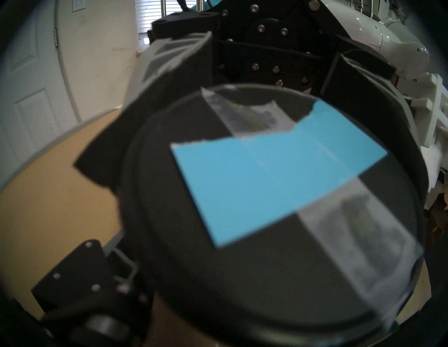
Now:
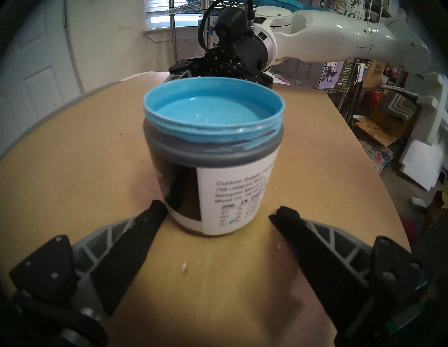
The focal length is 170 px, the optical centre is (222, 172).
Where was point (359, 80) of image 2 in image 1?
hidden
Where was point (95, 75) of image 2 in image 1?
[90, 98]
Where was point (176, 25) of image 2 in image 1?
hidden
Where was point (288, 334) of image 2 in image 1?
out of view
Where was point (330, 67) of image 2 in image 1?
hidden
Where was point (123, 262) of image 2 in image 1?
on the gripper
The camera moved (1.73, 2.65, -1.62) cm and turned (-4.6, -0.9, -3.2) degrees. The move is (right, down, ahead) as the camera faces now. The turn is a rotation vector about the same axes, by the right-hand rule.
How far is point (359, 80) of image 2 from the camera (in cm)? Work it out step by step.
Same point in image 1: hidden, so can't triangulate
Depth by eye ≈ 120.7 cm
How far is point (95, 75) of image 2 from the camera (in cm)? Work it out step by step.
Same point in image 1: (90, 98)
Lens distortion: too large to triangulate
Depth by eye ≈ 78.8 cm
